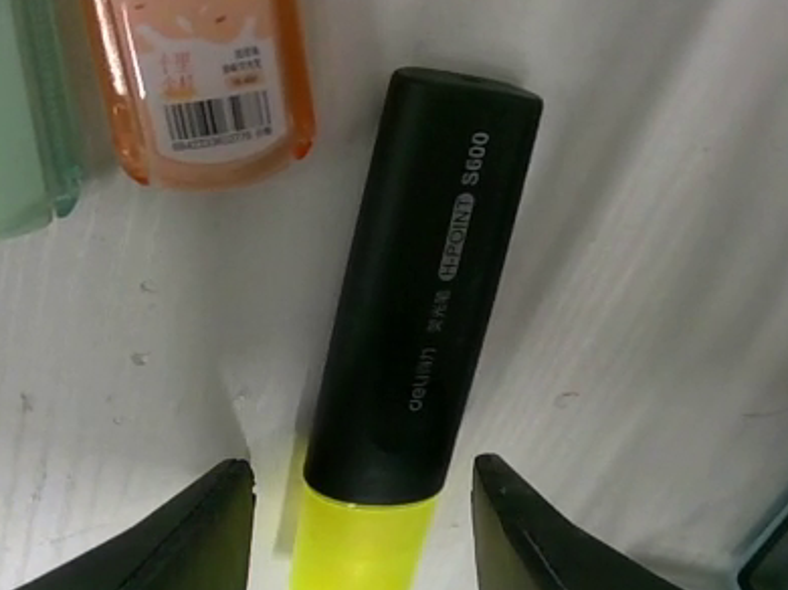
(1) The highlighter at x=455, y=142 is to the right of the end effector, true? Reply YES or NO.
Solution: YES
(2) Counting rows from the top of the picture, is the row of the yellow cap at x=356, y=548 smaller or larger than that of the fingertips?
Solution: larger
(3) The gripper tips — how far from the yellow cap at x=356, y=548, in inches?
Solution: 0.5in
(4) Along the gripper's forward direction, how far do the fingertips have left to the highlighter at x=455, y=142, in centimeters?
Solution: 1.8cm
